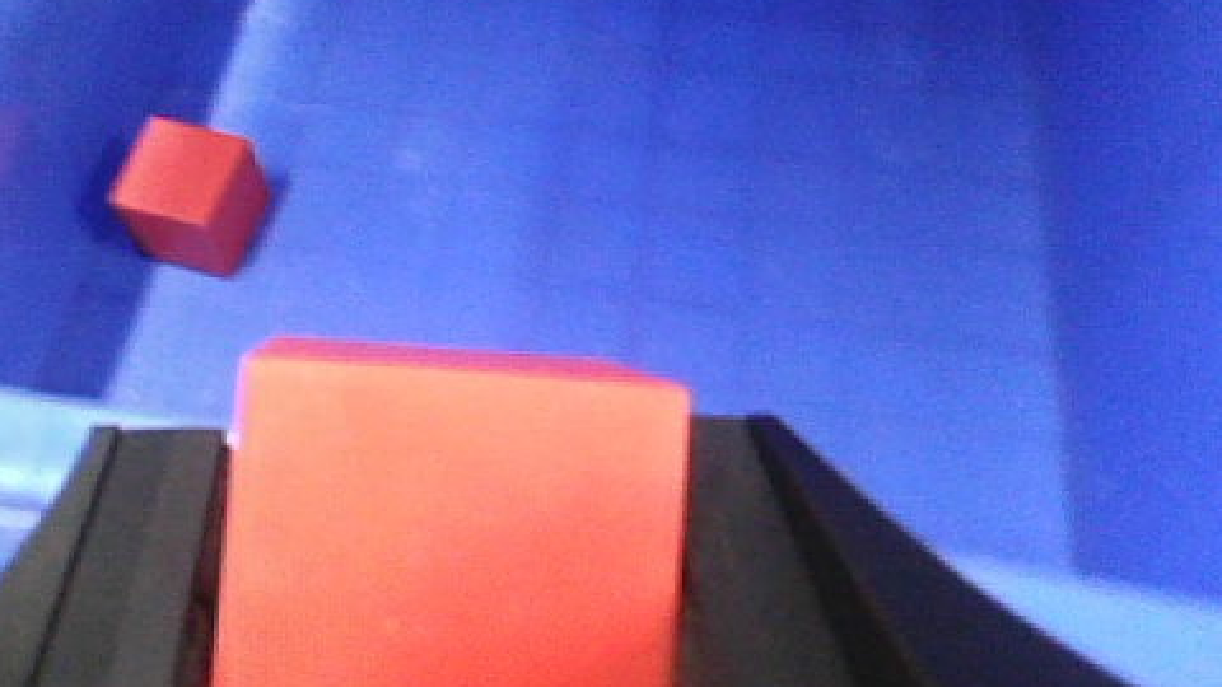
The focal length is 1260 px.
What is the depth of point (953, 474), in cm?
36.9
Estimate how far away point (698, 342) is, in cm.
39.8
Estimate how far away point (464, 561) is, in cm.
9.4
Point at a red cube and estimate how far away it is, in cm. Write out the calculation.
Location: (187, 194)
Endpoints: (117, 176), (260, 214)
Span in the image = √((260 − 117)² + (214 − 176)²) = 148 px
Real span ≈ 5.0 cm
Distance from the camera = focal length × real span ÷ span in the image = 1260 × 5.0 ÷ 148 = 42.6 cm
